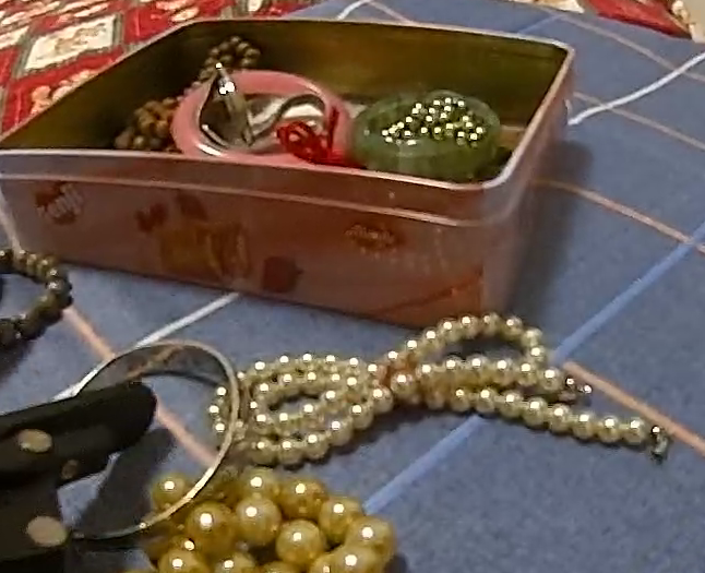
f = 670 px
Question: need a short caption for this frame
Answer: Beaded jewelry around a metal tin

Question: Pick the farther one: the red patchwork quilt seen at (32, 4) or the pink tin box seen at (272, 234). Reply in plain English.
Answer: Measured from the camera, the farther of the red patchwork quilt seen at (32, 4) and the pink tin box seen at (272, 234) is the red patchwork quilt.

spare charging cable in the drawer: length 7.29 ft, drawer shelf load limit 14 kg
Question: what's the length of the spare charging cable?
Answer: 7.29 ft

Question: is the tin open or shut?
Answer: Open

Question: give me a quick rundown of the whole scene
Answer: An open pinkish tin sits on a blue cloth with white, orange and light blue lines, holding a pink ring-shaped item, a green round item with shiny beads, and some brown beads. In front of it are a tied bundle of pearly beads, larger gold beads and a silver-colored bangle next to a dark polka-dotted object. A red patterned fabric shows at the top left.

